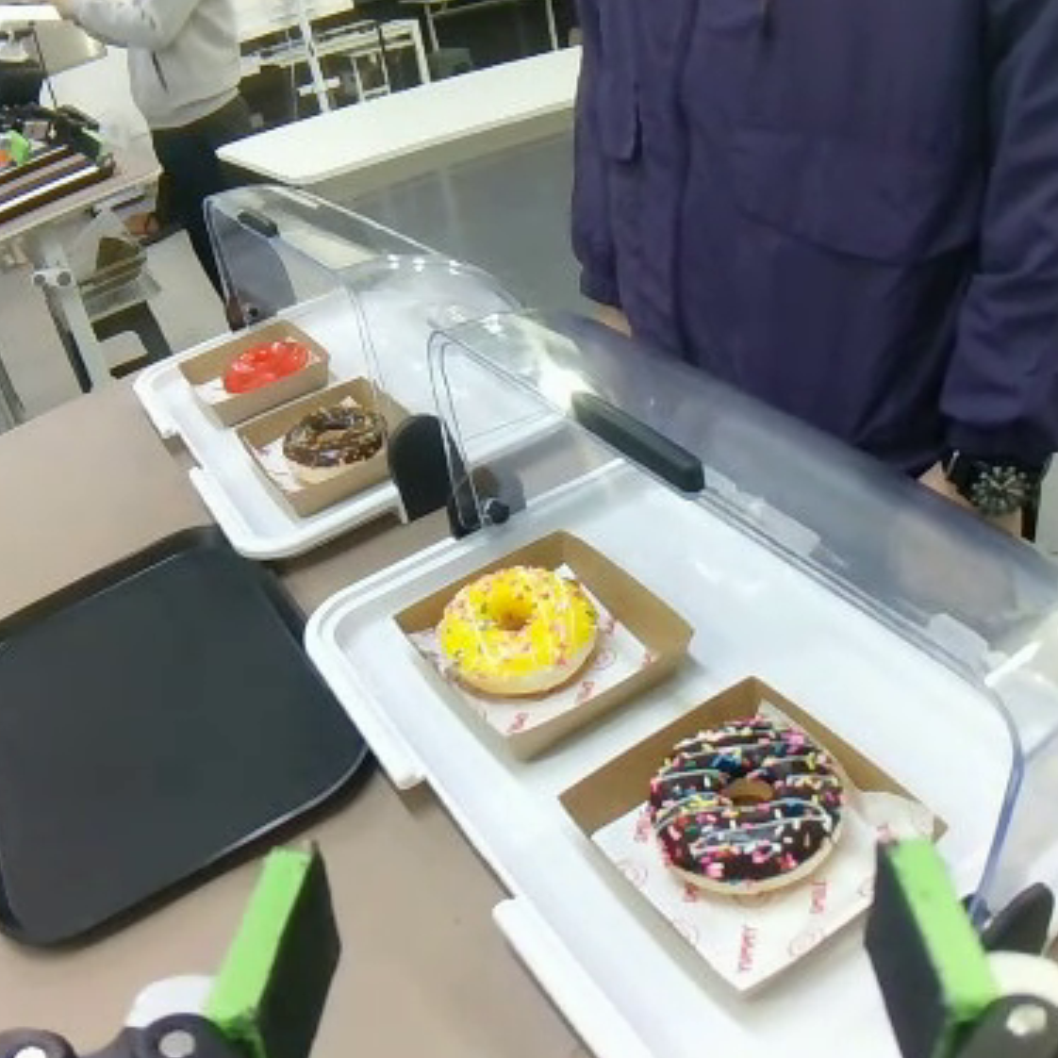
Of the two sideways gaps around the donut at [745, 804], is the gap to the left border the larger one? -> Yes.
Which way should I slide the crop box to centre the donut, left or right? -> Right.
